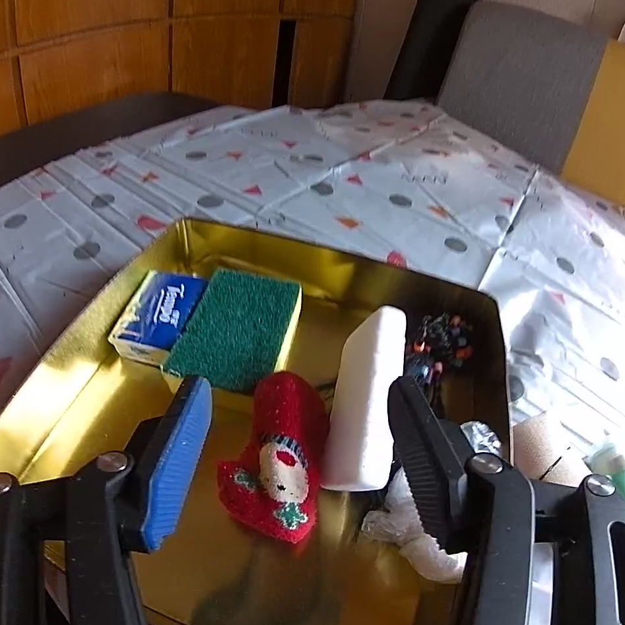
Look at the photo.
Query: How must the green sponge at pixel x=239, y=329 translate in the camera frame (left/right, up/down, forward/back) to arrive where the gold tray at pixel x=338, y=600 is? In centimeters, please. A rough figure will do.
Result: 6cm to the right / 14cm down / 10cm back
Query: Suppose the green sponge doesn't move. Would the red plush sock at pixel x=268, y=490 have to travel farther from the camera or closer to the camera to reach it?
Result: farther
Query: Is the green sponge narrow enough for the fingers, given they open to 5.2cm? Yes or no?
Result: no
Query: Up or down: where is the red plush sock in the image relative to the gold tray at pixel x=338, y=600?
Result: up
